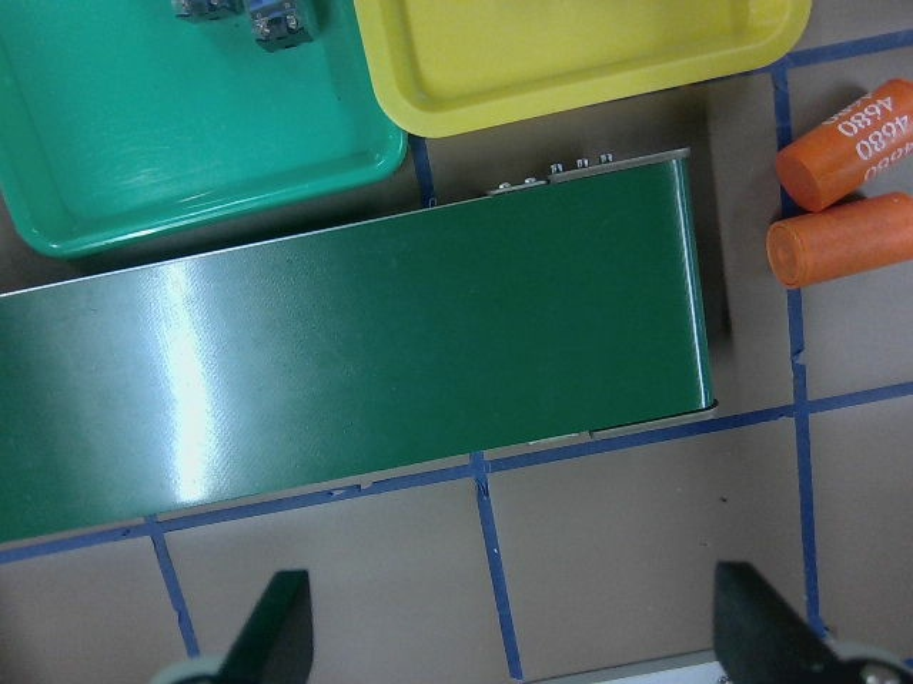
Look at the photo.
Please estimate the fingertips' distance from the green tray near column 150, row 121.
0.387 m.
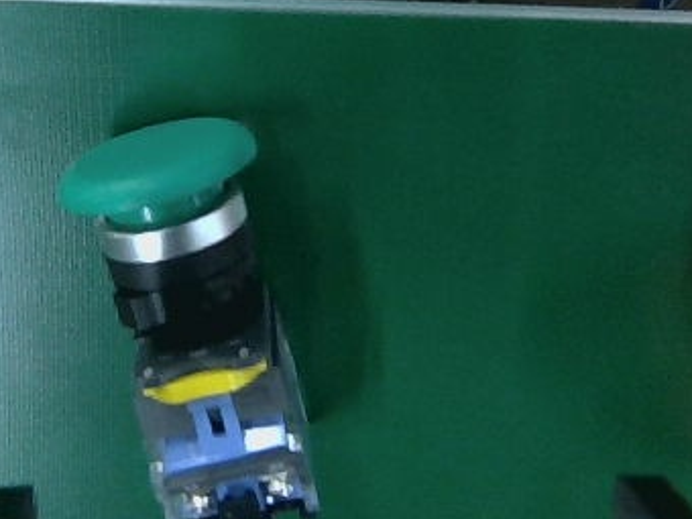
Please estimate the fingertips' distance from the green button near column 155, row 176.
0.064 m.
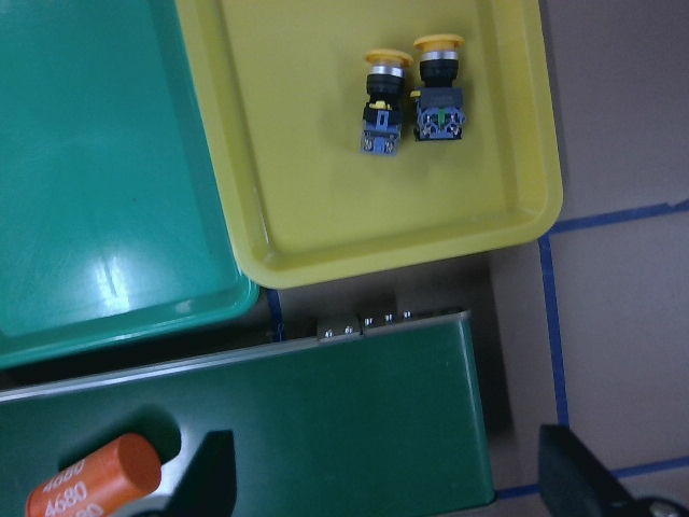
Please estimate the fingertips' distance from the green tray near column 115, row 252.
0.335 m.
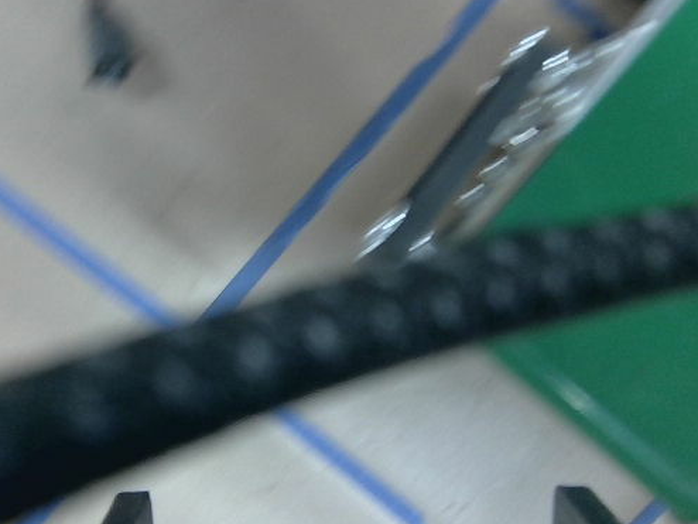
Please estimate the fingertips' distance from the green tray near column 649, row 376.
0.157 m.
